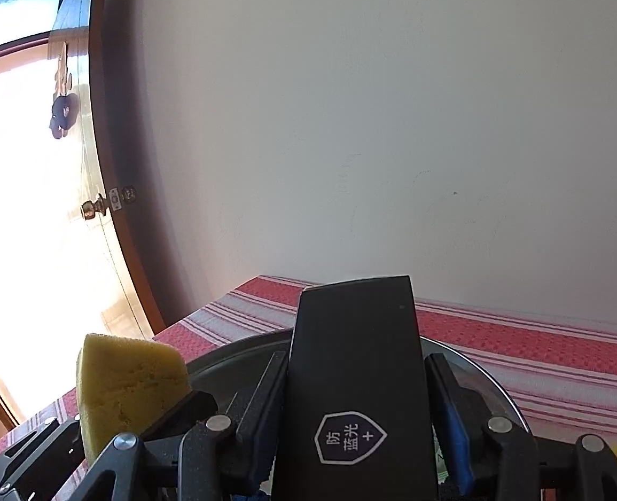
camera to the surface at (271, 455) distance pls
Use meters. 0.083 m, roughly.
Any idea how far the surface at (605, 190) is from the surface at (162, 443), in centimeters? About 36.5 cm, straight-line.
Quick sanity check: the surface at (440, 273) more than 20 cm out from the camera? yep
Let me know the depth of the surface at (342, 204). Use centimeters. I'd estimate 43.8 cm.
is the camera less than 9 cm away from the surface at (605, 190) nope
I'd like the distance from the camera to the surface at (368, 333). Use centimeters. The surface at (368, 333) sits about 11.9 cm away.
